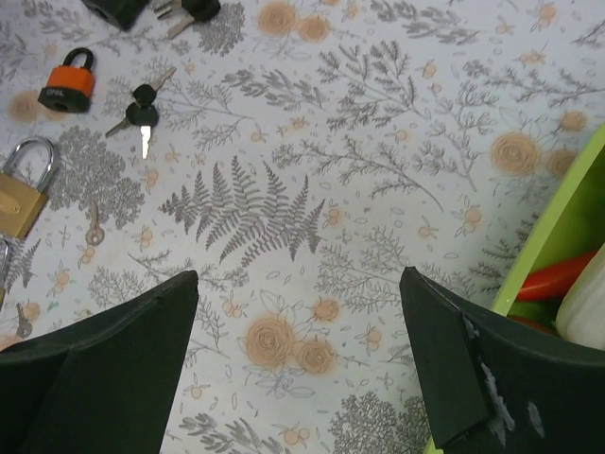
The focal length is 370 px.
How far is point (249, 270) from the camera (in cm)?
33.1
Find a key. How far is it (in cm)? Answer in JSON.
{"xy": [95, 235], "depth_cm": 35.9}
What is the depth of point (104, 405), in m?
0.08
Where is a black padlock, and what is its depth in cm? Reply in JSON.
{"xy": [123, 19], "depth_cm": 38.1}
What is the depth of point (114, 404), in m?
0.09
